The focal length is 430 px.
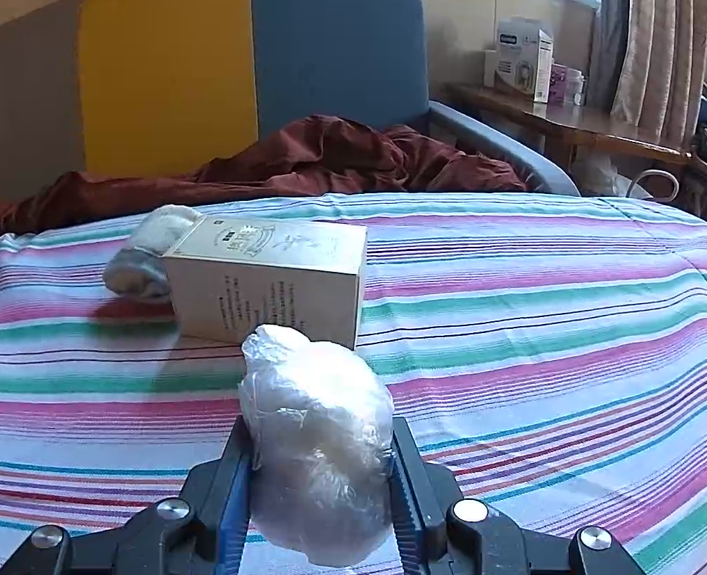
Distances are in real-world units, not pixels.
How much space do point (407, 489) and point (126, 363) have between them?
168 mm

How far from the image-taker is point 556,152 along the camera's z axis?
76.4 centimetres

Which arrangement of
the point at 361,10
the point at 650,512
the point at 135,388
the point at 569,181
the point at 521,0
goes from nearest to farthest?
the point at 650,512
the point at 135,388
the point at 569,181
the point at 361,10
the point at 521,0

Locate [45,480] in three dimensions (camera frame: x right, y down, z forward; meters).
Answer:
(-0.126, 0.078, 0.128)

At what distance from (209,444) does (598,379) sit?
199 mm

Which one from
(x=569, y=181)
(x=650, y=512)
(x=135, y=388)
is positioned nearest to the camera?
(x=650, y=512)

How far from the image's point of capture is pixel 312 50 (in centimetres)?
77.3

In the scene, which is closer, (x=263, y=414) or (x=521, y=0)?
(x=263, y=414)

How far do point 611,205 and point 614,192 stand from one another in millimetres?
508

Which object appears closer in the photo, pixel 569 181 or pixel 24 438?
pixel 24 438

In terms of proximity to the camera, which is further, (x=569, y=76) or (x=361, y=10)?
(x=569, y=76)

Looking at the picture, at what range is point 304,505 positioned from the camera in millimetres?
90

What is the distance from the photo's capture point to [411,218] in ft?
1.157

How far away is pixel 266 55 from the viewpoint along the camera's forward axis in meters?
0.755

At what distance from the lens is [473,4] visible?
1.051 m

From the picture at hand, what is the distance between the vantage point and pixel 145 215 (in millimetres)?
354

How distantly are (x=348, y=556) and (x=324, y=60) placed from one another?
2.868 feet

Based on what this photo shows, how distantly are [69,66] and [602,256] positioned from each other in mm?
974

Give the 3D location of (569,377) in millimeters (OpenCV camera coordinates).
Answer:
(116, 46, 204)

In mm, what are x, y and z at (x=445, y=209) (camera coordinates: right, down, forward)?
(84, -70, 376)

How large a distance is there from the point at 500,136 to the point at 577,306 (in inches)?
20.85

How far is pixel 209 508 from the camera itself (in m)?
0.075

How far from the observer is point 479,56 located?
1.136 meters
